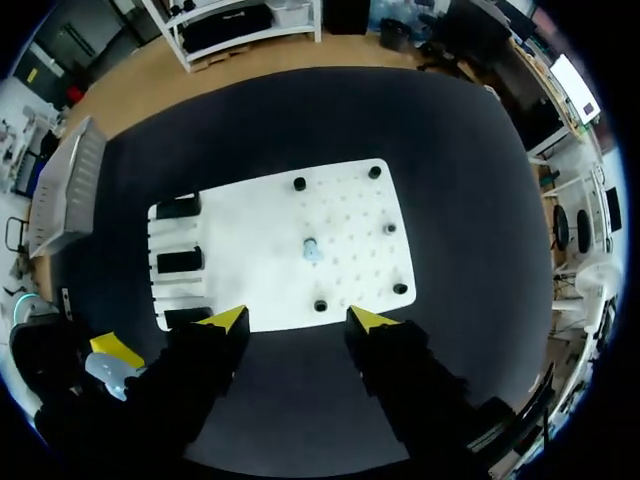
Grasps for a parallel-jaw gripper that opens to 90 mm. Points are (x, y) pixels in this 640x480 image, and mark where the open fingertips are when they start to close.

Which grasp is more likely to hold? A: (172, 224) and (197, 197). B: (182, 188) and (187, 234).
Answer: B

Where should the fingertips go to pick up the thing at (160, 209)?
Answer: [[184, 227], [185, 193]]

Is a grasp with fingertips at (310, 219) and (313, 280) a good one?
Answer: Yes

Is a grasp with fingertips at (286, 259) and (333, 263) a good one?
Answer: No

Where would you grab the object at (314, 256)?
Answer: [[291, 252], [327, 246]]

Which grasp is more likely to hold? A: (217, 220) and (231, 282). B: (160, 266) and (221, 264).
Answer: B

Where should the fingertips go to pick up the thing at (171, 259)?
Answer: [[186, 242], [190, 282]]

